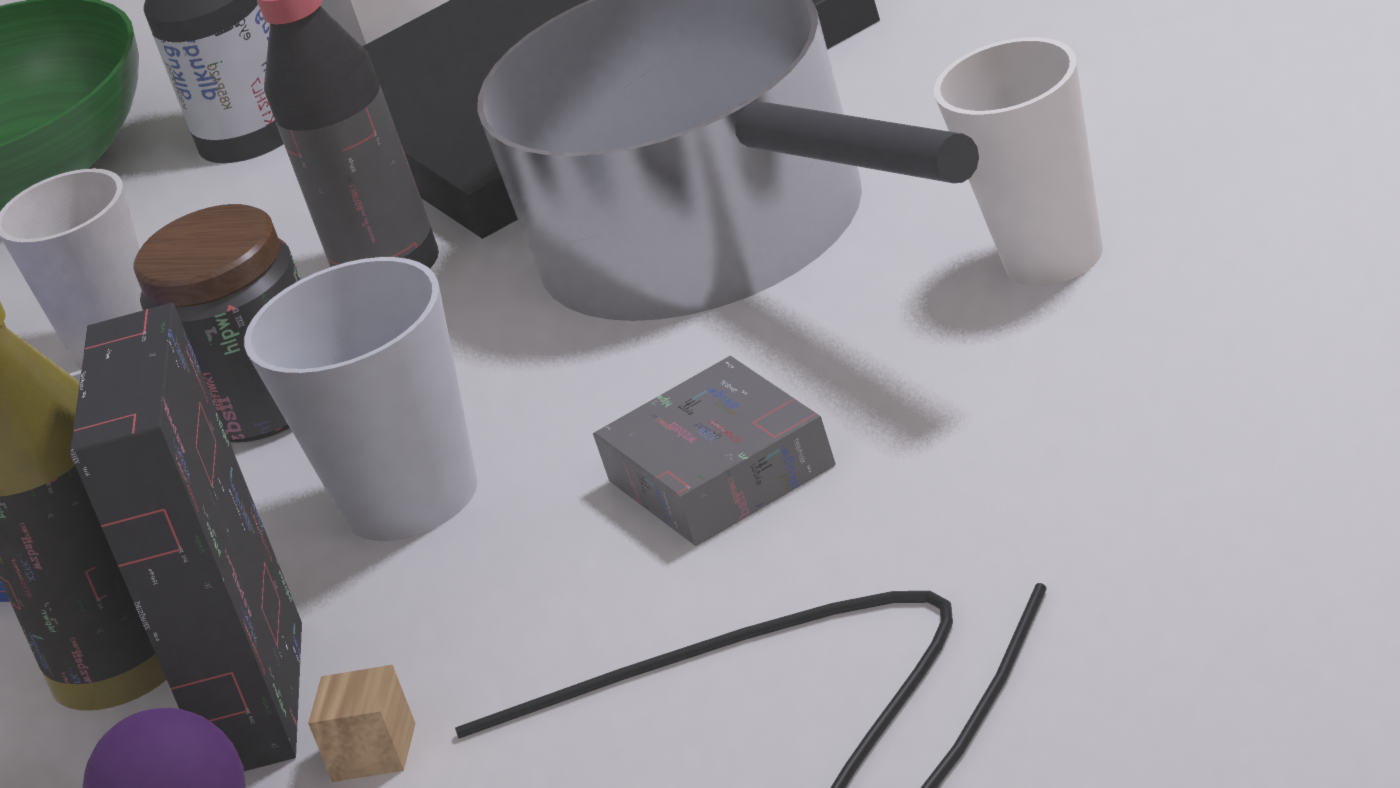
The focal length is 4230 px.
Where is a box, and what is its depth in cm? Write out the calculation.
Position in the image: (188, 533)
Endpoints: (99, 322), (276, 762)
Size in the image = sqrt((276 - 99)^2 + (762 - 322)^2) = 474 px
Physical size: about 20.1 cm
Depth = focal length * physical size / size in the image = 4230 * 20.1 / 474 = 179.4 cm
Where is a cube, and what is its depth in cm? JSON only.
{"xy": [362, 723], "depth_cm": 175.3}
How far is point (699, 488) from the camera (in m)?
1.83
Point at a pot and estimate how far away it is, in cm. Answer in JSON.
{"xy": [701, 182], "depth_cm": 197.3}
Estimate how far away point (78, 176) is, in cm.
212.2
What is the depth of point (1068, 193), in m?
1.92
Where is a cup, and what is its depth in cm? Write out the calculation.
Position in the image: (1028, 155)
Endpoints: (1000, 41), (1035, 285)
Size in the image = sqrt((1035 - 1000)^2 + (285 - 41)^2) = 246 px
Physical size: about 11.3 cm
Depth = focal length * physical size / size in the image = 4230 * 11.3 / 246 = 194.3 cm
